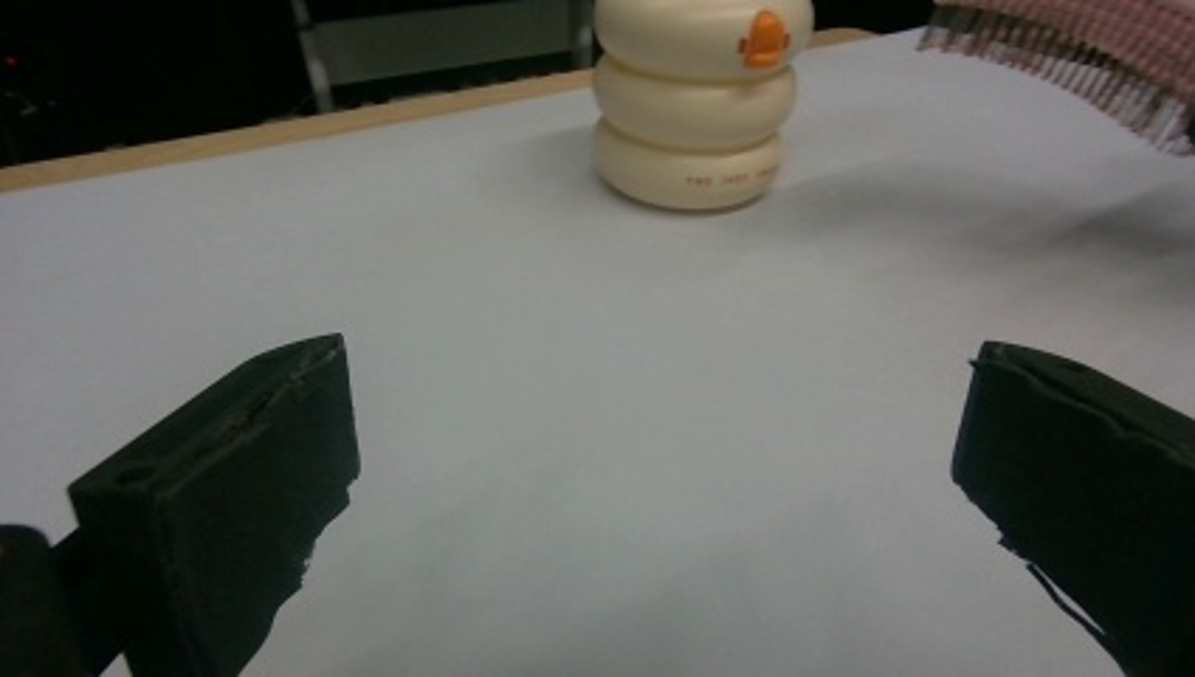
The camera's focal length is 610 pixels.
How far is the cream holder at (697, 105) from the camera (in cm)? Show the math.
True size ≈ 9.3 cm
Edges: (598, 105), (793, 105)
Size in the image = 793 − 598 = 195 px
Distance from the camera = focal length × true size / size in the image = 610 × 9.3 / 195 = 29.1 cm
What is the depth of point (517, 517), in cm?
17.6
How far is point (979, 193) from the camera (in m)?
0.338
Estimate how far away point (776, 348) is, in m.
0.235
